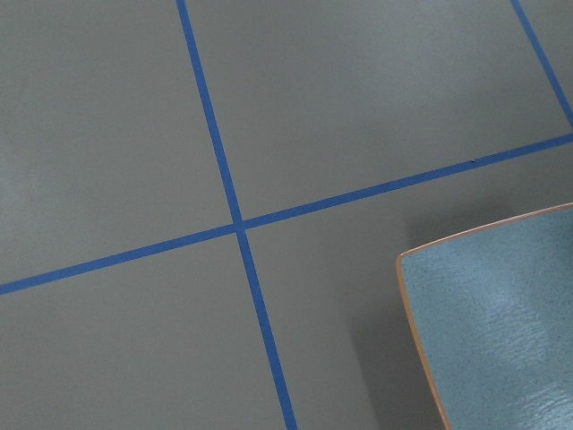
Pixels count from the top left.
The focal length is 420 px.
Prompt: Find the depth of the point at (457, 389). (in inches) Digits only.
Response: 14.1

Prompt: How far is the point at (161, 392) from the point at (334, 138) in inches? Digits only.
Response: 12.5

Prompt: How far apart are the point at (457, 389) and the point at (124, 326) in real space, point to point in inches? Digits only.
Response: 12.4

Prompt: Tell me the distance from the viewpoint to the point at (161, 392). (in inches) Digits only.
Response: 15.7

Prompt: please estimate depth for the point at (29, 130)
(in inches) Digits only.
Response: 18.0

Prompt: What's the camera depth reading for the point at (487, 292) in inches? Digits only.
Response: 15.3

